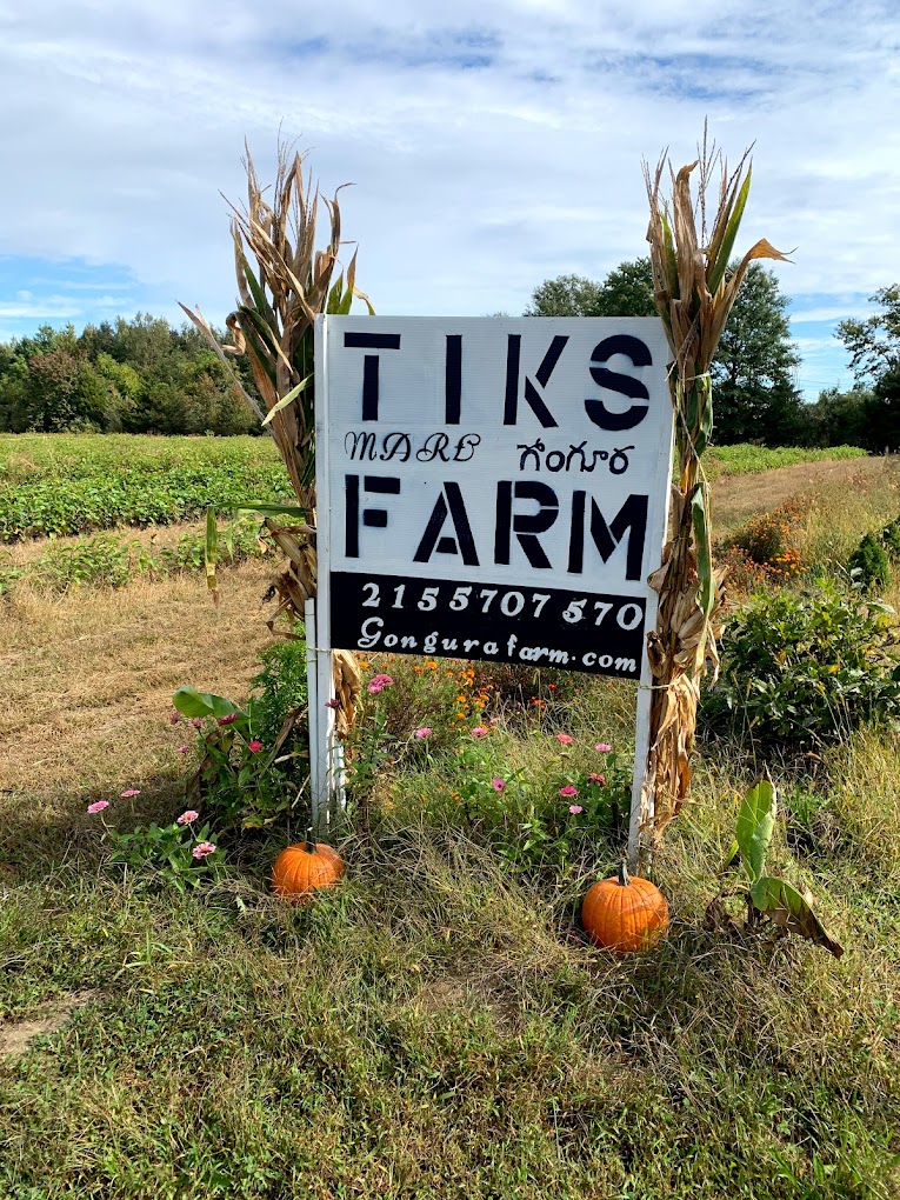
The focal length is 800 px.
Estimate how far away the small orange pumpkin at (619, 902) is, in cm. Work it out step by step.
Edges: (589, 938), (658, 888)
Actual span ≈ 28.3 cm
Span in pixels = √((658 − 589)² + (938 − 888)²) = 85 px
Depth = focal length × actual span ÷ span in pixels = 800 × 28.3 ÷ 85 = 266.4 cm
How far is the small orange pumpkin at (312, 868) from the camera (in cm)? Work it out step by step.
Edges: (271, 871), (343, 871)
Actual span ≈ 26.6 cm
Span in pixels = 343 − 271 = 72 px
Depth = focal length × actual span ÷ span in pixels = 800 × 26.6 ÷ 72 = 295.6 cm
